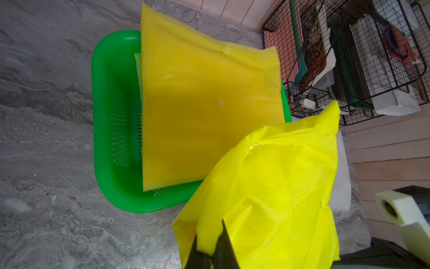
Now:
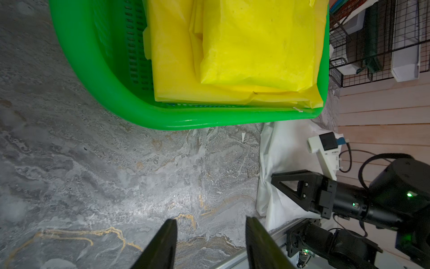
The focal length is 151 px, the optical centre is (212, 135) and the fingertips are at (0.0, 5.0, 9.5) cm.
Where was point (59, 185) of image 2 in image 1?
[94, 247]
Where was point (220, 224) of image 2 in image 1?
out of view
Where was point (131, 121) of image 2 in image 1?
[126, 210]
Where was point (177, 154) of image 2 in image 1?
[173, 217]
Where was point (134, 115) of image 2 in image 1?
[129, 207]
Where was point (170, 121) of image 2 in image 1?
[151, 207]
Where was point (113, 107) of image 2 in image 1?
[117, 203]
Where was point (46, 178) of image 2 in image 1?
[88, 243]
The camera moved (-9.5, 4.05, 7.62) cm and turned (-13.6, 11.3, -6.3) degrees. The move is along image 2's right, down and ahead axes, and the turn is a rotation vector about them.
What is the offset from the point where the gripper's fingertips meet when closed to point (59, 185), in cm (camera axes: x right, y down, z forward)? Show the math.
Match in image 1: (94, 247)
Lens distortion: small, but non-square pixels can throw off triangulation
Depth ≈ 15.3 cm
Right of the camera ≈ -15.6 cm
Down from the camera ≈ 4.7 cm
From the fingertips = (right, down, depth) − fingertips = (-15.6, 4.7, 15.3) − (0.0, 5.0, 9.5) = (-15.6, -0.3, 5.8) cm
If I closed now, would that point be between the fingertips? no
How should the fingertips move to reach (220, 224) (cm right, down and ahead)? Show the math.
Match in image 1: out of view, so can't triangulate
Depth ≈ 27.1 cm
Right of the camera ≈ 1.6 cm
Down from the camera ≈ 14.9 cm
From the fingertips = (right, down, depth) − fingertips = (1.6, 14.9, 27.1) − (0.0, 5.0, 9.5) = (1.6, 9.9, 17.6) cm
If I closed now, would that point be between the fingertips? no
